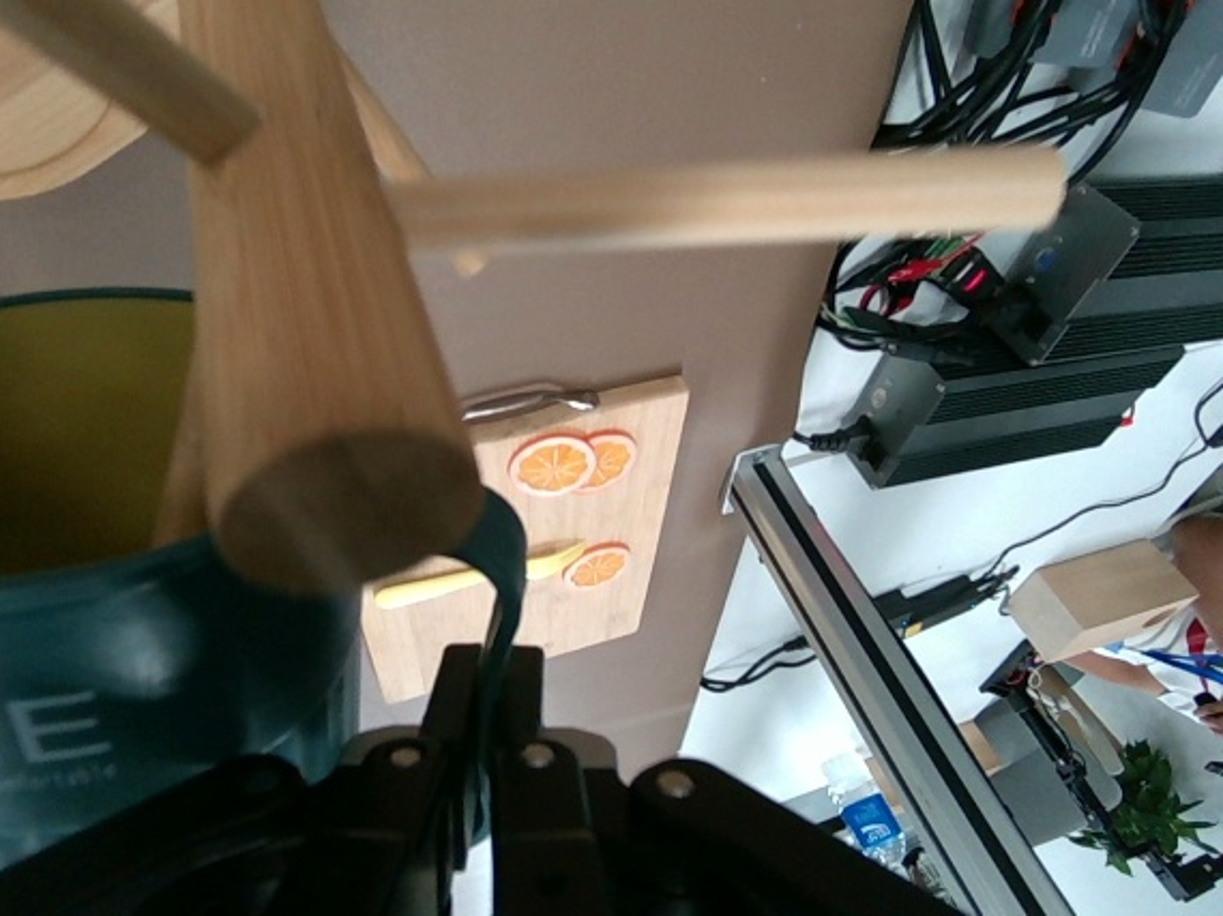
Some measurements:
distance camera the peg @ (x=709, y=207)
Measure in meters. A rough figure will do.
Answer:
Its depth is about 0.10 m.
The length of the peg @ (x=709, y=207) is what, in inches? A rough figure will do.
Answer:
3 in or so.
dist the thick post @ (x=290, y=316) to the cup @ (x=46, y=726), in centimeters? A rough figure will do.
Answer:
Close to 6 cm.
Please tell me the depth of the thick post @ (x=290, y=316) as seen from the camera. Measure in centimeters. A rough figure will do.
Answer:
It's about 8 cm away.
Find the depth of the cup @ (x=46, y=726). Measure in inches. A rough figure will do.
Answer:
Approximately 4 in.
